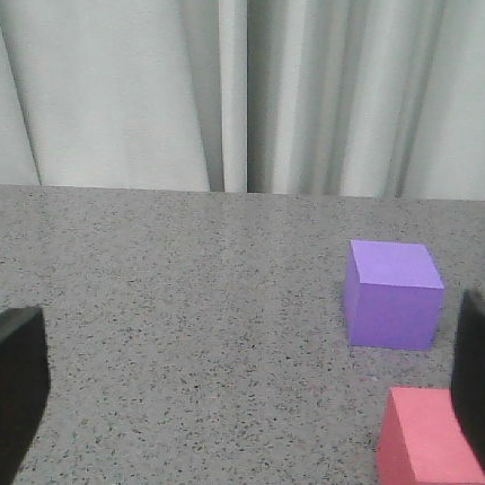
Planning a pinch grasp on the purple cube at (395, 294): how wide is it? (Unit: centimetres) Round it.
8

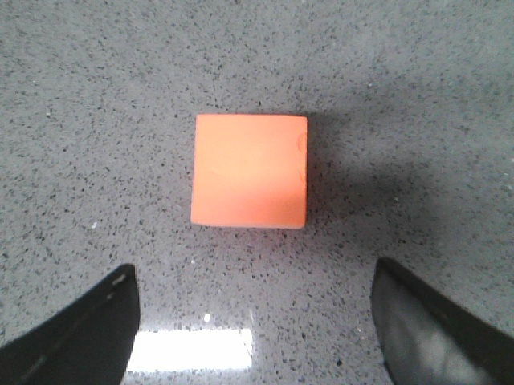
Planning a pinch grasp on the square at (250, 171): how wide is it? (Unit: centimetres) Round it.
6

